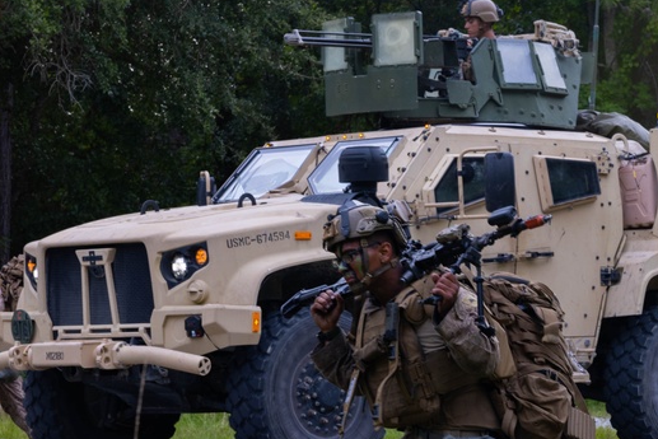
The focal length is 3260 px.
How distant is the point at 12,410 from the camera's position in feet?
81.7

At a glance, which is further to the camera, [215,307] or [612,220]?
[612,220]

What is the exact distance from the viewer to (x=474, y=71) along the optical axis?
24.7 metres

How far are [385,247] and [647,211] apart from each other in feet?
45.9

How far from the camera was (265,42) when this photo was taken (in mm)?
41364

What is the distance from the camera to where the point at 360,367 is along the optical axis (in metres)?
10.1

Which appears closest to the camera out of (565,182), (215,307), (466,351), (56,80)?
(466,351)

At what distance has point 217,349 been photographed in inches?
775

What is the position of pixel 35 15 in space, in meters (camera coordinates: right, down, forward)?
(-2.88, -1.99, 32.14)

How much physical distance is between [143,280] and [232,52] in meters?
20.4

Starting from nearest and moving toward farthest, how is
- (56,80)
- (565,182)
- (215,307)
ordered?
(215,307)
(565,182)
(56,80)

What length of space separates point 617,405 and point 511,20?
80.1 ft

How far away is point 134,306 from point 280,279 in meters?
1.09

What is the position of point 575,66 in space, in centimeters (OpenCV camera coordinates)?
(200, -123, 2635)

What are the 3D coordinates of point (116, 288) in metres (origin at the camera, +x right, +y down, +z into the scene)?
(-1.32, 0.43, 20.24)

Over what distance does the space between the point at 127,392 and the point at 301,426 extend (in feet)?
4.03

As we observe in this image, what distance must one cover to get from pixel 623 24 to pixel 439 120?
2127 centimetres

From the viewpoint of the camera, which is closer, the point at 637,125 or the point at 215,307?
the point at 215,307

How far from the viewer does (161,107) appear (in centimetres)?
4255

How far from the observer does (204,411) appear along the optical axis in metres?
21.0

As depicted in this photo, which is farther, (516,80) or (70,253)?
(516,80)

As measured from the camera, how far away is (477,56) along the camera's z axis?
24.8 meters

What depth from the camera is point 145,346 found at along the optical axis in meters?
19.5
